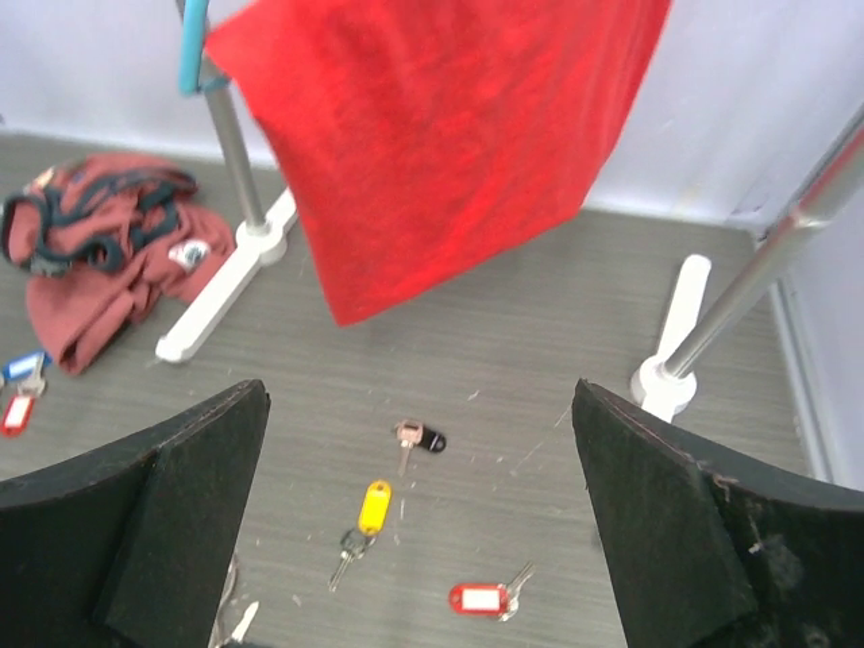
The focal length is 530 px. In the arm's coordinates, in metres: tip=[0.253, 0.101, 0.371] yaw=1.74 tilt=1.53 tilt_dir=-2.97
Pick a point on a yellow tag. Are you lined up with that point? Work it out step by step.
Yellow tag: pixel (375, 502)
Going straight down, the gripper lands at: (423, 614)
Gap right in the image ≈ -0.043 m
Gap up in the image ≈ 0.091 m
Image right, in the arm's axes = (cos(yaw), sin(yaw)) = (cos(1.74), sin(1.74)) = (-0.168, 0.986)
Image up, in the arm's axes = (-sin(yaw), cos(yaw)) = (-0.986, -0.168)
Move = gap right · image right + gap up · image up = -0.043 · (-0.168, 0.986) + 0.091 · (-0.986, -0.168) = (-0.083, -0.058) m
Goal = tip + move = (0.253, 0.101) + (-0.083, -0.058) = (0.170, 0.043) m
Length of the move = √((-0.083)² + (-0.058)²) = 0.101 m
Lined up (within 0.02 m)? 0.101 ≥ 0.02, so no
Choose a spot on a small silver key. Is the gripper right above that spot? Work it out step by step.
Small silver key: pixel (355, 543)
Going straight down, the gripper lands at: (423, 614)
Gap right in the image ≈ -0.059 m
Gap up in the image ≈ 0.056 m
Image right, in the arm's axes = (cos(yaw), sin(yaw)) = (cos(1.74), sin(1.74)) = (-0.168, 0.986)
Image up, in the arm's axes = (-sin(yaw), cos(yaw)) = (-0.986, -0.168)
Move = gap right · image right + gap up · image up = -0.059 · (-0.168, 0.986) + 0.056 · (-0.986, -0.168) = (-0.045, -0.068) m
Goal = tip + move = (0.253, 0.101) + (-0.045, -0.068) = (0.208, 0.033) m
Length of the move = √((-0.045)² + (-0.068)²) = 0.082 m
Lined up (within 0.02 m)? 0.082 ≥ 0.02, so no
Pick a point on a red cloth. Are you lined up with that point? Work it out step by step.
Red cloth: pixel (439, 131)
Going straight down, the gripper lands at: (423, 614)
Gap right in the image ≈ 0.011 m
Gap up in the image ≈ 0.232 m
Image right, in the arm's axes = (cos(yaw), sin(yaw)) = (cos(1.74), sin(1.74)) = (-0.168, 0.986)
Image up, in the arm's axes = (-sin(yaw), cos(yaw)) = (-0.986, -0.168)
Move = gap right · image right + gap up · image up = 0.011 · (-0.168, 0.986) + 0.232 · (-0.986, -0.168) = (-0.231, -0.028) m
Goal = tip + move = (0.253, 0.101) + (-0.231, -0.028) = (0.022, 0.073) m
Length of the move = √((-0.231)² + (-0.028)²) = 0.233 m
Lined up (within 0.02 m)? 0.233 ≥ 0.02, so no
